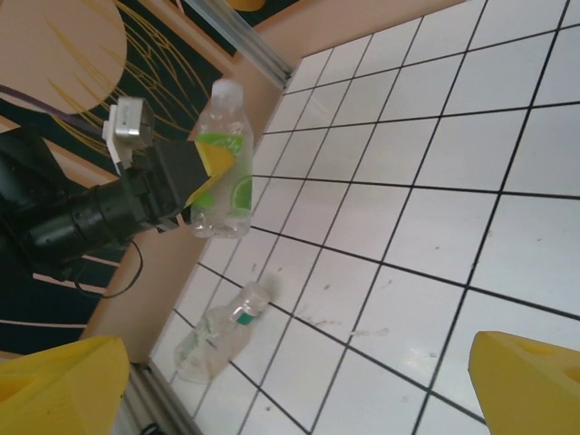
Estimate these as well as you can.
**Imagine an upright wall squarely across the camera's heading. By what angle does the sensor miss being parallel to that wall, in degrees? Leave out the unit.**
36

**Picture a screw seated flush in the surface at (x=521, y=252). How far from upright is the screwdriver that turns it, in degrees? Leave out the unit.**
0

